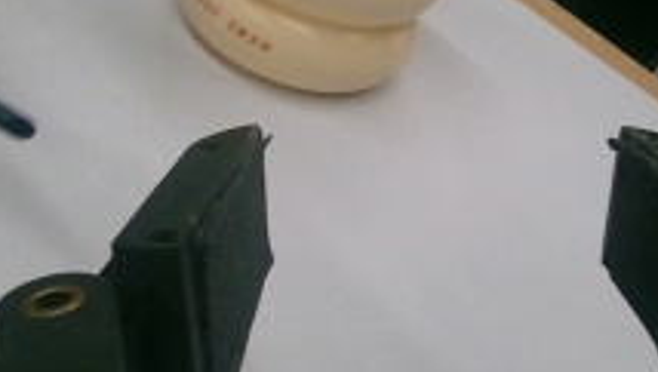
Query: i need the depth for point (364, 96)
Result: 27.4 cm
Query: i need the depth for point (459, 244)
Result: 23.1 cm
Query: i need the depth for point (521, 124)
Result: 30.3 cm
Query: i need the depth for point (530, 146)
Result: 29.2 cm
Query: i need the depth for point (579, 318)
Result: 22.4 cm
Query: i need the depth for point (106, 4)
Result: 26.1 cm
